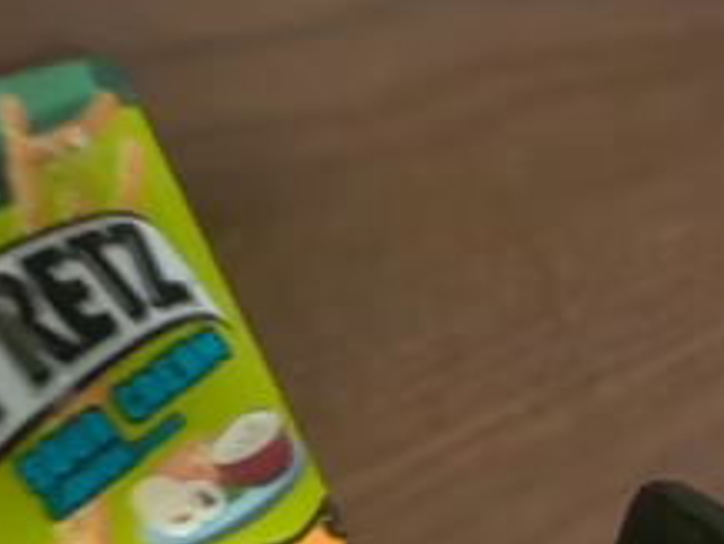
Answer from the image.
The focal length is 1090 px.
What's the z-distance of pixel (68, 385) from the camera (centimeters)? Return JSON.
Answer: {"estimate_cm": 21.2}
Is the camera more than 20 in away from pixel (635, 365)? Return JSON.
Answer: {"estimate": false}
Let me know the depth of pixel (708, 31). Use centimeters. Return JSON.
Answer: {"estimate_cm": 38.9}
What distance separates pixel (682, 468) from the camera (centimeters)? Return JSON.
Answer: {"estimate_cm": 30.4}
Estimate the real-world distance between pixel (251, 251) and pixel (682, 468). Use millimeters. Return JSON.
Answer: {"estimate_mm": 119}
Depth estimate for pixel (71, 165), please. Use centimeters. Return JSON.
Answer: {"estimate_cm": 23.8}
